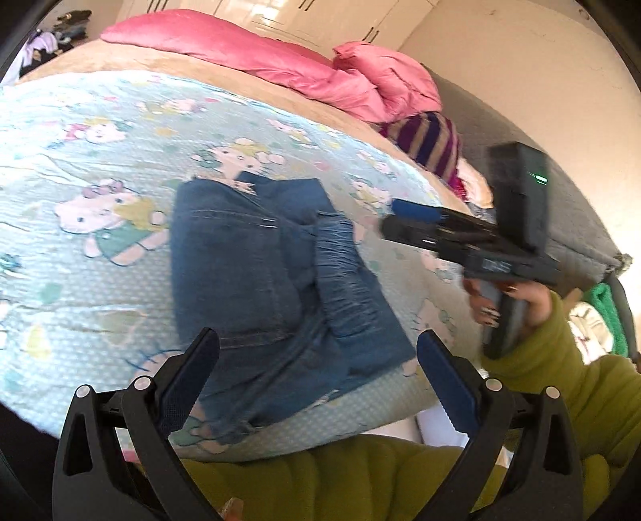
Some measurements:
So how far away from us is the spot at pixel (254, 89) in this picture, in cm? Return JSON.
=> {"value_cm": 54.5}
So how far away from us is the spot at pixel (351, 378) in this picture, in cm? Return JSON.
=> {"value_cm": 18.3}
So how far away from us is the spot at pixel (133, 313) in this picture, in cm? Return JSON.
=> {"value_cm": 13.3}
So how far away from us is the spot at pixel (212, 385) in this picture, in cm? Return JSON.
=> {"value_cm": 12.2}
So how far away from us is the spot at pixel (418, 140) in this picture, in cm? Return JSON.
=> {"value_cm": 90.5}
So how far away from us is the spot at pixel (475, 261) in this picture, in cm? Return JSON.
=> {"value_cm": 14.3}
